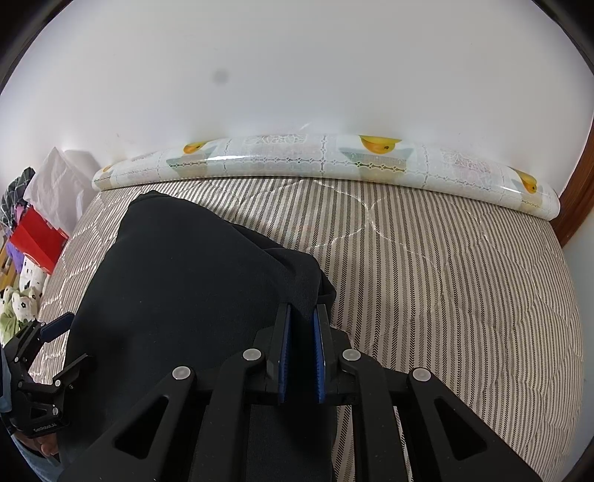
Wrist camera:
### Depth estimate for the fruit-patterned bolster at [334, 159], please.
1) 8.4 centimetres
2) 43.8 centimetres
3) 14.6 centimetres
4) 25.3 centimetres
4) 25.3 centimetres

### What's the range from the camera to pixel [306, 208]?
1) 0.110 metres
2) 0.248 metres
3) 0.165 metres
2) 0.248 metres

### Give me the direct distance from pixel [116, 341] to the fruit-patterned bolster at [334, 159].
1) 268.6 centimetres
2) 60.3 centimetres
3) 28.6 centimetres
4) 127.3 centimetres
3) 28.6 centimetres

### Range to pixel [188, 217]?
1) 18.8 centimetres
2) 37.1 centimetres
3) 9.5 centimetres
1) 18.8 centimetres

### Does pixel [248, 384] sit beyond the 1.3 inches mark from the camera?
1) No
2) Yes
2) Yes

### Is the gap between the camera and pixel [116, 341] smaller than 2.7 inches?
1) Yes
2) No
2) No

